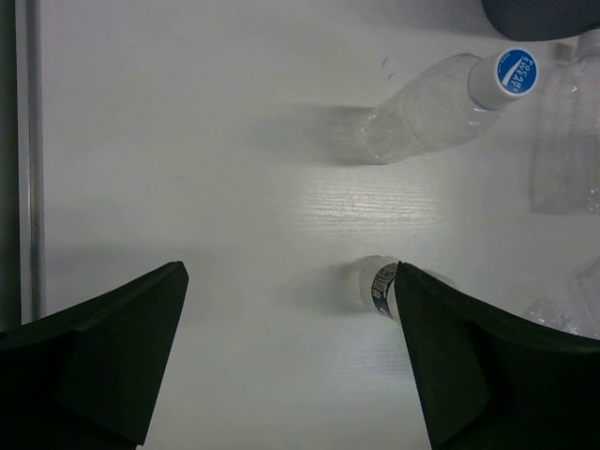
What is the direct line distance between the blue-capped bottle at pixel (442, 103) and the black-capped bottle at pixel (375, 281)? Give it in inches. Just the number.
7.1

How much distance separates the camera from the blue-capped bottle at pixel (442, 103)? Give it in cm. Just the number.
24.8

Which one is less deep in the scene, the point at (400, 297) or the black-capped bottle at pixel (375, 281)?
point at (400, 297)

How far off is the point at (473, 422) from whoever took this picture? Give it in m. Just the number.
0.081

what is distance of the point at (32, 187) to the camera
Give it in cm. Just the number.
35.3

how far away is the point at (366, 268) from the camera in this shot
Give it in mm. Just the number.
401

